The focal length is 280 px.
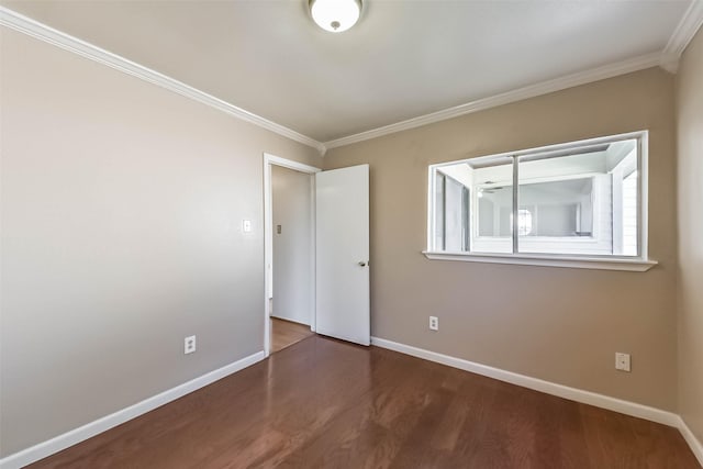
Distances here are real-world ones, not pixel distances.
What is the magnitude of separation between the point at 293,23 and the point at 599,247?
2.60m

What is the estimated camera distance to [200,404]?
202 centimetres

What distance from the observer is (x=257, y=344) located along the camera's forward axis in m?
2.70

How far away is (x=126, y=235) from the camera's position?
1.85m

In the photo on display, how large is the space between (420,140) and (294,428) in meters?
2.61

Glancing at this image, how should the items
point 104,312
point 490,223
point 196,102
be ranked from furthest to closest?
point 490,223, point 196,102, point 104,312

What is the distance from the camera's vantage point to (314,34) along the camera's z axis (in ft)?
5.21

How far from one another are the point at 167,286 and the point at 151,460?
1.04m

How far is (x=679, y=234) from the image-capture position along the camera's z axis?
5.52 ft

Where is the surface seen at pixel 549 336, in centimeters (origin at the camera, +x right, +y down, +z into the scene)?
(152, 78, 212)

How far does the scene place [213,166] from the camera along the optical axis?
236 cm

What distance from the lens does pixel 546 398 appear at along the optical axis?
2059 millimetres

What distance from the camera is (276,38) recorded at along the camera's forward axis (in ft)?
5.34

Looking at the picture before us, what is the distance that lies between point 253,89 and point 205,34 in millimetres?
582

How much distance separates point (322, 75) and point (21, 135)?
1.74 m

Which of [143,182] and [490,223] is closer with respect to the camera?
[143,182]

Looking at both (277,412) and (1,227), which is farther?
(277,412)

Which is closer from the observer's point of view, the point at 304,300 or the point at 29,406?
the point at 29,406

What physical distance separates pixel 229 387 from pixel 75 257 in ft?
4.63

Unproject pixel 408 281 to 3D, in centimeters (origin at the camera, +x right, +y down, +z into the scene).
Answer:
(58, 49, 285)

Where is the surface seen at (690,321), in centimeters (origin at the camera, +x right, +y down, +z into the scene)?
(194, 50, 159)

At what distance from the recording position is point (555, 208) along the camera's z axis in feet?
7.61

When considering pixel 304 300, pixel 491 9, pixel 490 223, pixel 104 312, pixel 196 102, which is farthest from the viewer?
pixel 304 300
